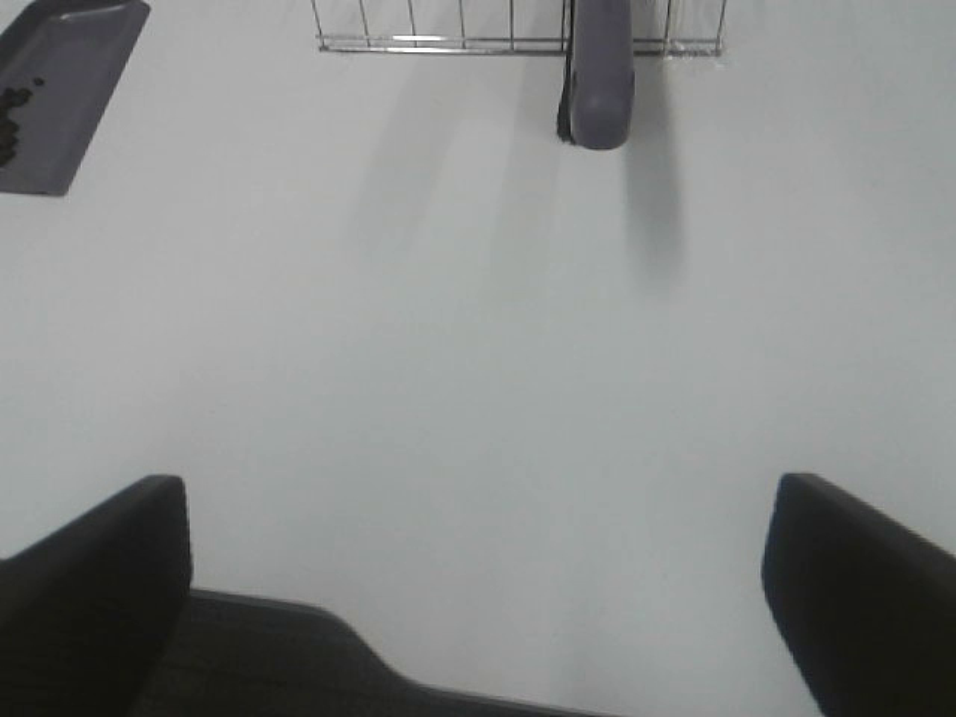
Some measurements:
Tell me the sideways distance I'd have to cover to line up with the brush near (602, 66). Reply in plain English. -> The side offset from the fingertips to the brush near (602, 66) works out to 5.7 centimeters to the right.
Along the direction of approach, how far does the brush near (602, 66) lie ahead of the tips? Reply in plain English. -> Only counting the approach direction, the brush near (602, 66) is forward of the fingertip plane by 23.1 centimeters.
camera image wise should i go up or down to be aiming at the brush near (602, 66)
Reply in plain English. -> Judging by the wrist camera, the tool tip reaches alignment with the brush near (602, 66) by moving up.
